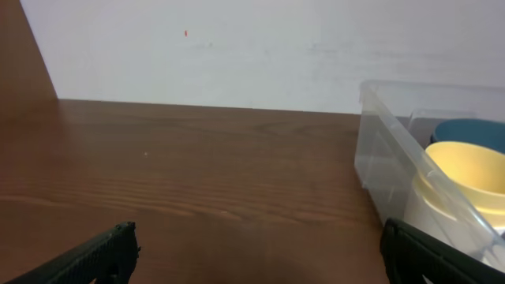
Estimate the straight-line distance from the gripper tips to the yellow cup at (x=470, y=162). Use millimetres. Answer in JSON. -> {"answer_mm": 252}
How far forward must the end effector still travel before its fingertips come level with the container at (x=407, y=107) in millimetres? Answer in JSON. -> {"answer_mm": 295}
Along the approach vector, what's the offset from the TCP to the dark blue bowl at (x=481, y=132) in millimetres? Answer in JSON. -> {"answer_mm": 258}
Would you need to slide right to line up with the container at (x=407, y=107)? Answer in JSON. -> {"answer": true}
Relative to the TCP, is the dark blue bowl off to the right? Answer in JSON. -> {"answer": true}
